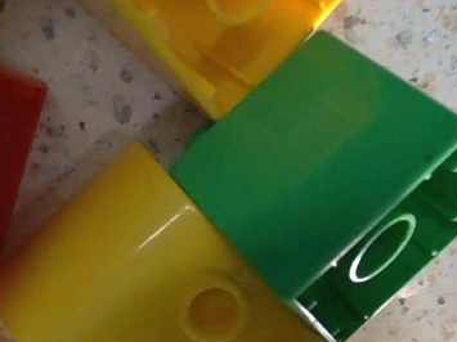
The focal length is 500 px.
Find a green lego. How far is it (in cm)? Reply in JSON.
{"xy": [332, 175], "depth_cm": 6.5}
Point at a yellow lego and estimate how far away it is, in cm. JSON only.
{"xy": [130, 300], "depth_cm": 6.8}
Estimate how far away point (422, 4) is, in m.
0.088
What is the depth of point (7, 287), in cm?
7.1
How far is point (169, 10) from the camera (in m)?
0.064
